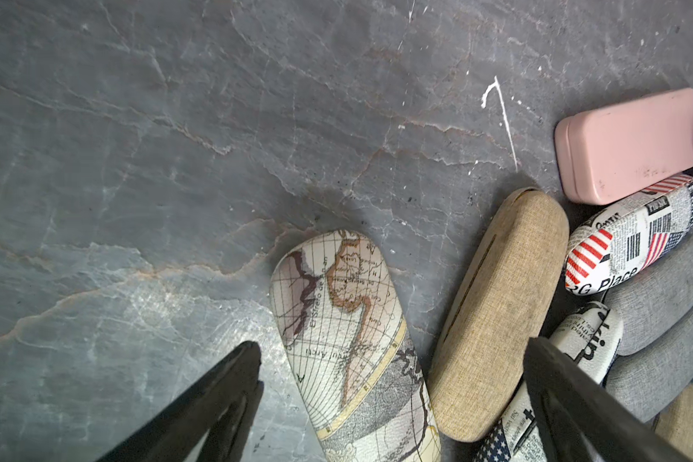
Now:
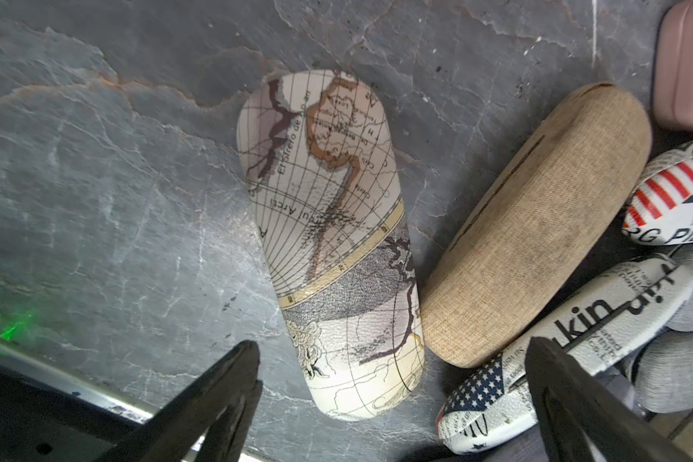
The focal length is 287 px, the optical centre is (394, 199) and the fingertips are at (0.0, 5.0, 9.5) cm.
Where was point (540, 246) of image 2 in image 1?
[511, 323]
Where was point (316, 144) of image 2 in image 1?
[337, 296]
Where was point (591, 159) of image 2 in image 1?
[531, 249]
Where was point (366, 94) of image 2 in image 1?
[366, 245]
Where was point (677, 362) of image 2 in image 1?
[631, 382]
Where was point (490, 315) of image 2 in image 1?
[486, 390]
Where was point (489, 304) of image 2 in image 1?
[483, 381]
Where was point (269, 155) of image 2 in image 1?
[302, 315]
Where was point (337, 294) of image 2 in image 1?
[365, 412]
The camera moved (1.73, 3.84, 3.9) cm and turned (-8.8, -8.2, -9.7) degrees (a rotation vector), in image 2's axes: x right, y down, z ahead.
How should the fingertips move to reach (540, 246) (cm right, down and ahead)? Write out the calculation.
Same point in image 1: (511, 323)
Lens distortion: small, but non-square pixels can throw off triangulation
Estimated depth ≈ 14.4 cm
Right of the camera ≈ 7.4 cm
Down from the camera ≈ 2.2 cm
Offset = (right, down, depth) - fingertips = (7.4, 2.2, 14.4) - (0.0, 5.0, 9.5) = (7.4, -2.8, 4.9) cm
Is that point where the fingertips would close? no
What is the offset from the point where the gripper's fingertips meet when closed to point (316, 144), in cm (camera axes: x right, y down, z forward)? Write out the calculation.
Same point in image 1: (337, 296)
Lens distortion: small, but non-square pixels can throw off triangulation
Estimated depth ≈ 11.0 cm
Right of the camera = (x - centre x) * depth / focal length = (316 - 394) * 11.0 / 287 = -3.0 cm
Down from the camera = (y - centre y) * depth / focal length = (144 - 199) * 11.0 / 287 = -2.1 cm
Offset = (right, down, depth) - fingertips = (-3.0, -2.1, 11.0) - (0.0, 5.0, 9.5) = (-3.0, -7.1, 1.5) cm
Is that point where the fingertips would close? no
